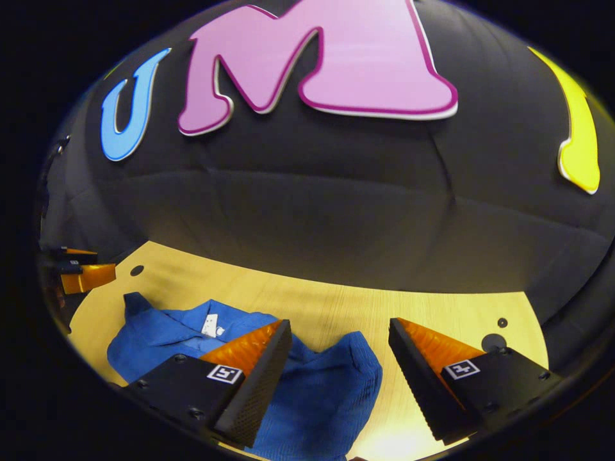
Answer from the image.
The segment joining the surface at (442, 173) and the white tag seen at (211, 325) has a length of 428 millimeters.
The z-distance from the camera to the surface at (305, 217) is 292 millimeters.
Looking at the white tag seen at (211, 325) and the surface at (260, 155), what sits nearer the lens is the surface at (260, 155).
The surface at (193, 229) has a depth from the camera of 410 millimeters.
